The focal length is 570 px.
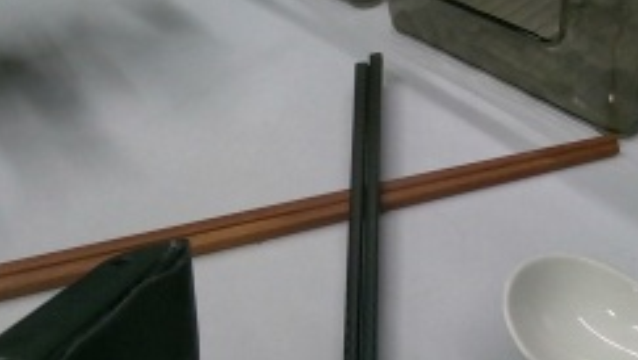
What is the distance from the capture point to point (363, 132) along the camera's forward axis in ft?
0.798

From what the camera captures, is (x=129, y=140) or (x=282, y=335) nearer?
(x=282, y=335)

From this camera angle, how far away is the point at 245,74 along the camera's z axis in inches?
12.39

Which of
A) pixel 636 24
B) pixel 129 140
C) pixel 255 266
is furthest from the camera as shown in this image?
pixel 129 140

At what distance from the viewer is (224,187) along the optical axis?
0.254m

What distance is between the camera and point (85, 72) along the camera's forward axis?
1.178 ft

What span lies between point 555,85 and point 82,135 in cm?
23.2

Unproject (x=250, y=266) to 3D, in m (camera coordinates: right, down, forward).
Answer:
(-0.025, 0.033, 0.219)

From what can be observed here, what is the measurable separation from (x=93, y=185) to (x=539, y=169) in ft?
0.651

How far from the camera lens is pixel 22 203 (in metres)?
0.283

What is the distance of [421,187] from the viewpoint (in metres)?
0.218

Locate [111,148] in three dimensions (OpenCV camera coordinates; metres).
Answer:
(-0.098, -0.015, 0.296)

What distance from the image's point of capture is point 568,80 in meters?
0.219

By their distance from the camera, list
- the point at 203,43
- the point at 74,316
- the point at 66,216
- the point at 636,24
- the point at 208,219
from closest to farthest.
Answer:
1. the point at 74,316
2. the point at 636,24
3. the point at 208,219
4. the point at 66,216
5. the point at 203,43

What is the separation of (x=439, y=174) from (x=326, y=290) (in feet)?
0.208

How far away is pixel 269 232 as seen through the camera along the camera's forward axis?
8.80 inches

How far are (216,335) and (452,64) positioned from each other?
16.6 cm

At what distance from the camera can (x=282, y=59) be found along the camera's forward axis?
1.041 feet

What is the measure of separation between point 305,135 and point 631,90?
0.455 feet

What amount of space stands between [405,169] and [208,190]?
0.280ft

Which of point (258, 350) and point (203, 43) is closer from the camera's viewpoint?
point (258, 350)

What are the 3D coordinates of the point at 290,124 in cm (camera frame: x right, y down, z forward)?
(-1.2, -2.5, 27.4)

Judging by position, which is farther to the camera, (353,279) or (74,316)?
(353,279)
